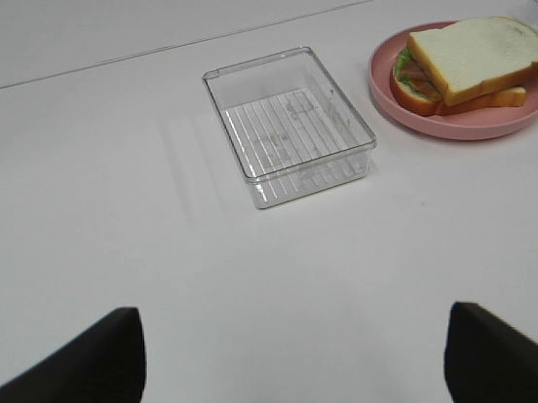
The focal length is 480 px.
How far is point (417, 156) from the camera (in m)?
0.511
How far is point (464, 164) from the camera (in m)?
0.499
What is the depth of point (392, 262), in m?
0.424
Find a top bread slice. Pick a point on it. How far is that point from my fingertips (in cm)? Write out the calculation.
Where the fingertips would meet: at (293, 338), depth ≈ 12.1 cm
Top bread slice: at (476, 57), depth ≈ 53.3 cm
Forward = object depth − fingertip depth = 53.3 − 12.1 = 41.2 cm
Right of the fingertips ≈ 20.1 cm
Down from the fingertips ≈ -20.2 cm
Total distance = √(forward² + right² + down²) = √(41.2² + 20.1² + (-20.2)²) = 50.1 cm
